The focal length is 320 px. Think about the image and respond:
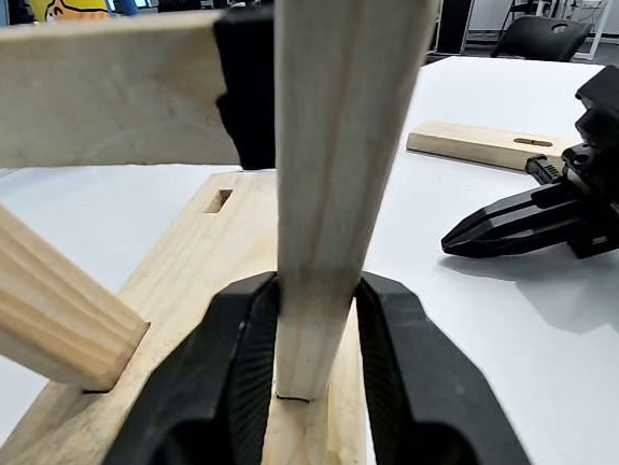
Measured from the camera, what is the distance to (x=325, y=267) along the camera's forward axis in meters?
0.079

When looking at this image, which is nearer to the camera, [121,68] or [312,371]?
[121,68]

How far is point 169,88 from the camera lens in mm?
67

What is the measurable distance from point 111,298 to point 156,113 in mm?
88

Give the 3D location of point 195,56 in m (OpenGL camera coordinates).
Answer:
(-0.021, 0.032, -0.063)

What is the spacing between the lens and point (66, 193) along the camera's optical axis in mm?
361

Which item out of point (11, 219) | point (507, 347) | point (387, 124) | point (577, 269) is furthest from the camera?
point (577, 269)

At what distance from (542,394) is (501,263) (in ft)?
0.290

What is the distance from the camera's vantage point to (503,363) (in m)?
0.147

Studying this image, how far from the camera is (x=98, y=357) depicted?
11.7cm

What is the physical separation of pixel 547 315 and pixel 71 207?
1.319ft

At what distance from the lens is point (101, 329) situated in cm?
12.0

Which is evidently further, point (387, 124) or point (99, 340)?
point (99, 340)

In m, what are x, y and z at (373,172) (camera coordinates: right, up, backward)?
(0.012, 0.011, -0.062)

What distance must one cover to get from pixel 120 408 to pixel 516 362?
16.8 cm

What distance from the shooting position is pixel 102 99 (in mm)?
68

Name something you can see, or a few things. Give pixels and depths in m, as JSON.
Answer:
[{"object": "joining bar", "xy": [89, 90], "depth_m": 0.067}]

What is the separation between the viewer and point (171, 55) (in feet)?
0.207
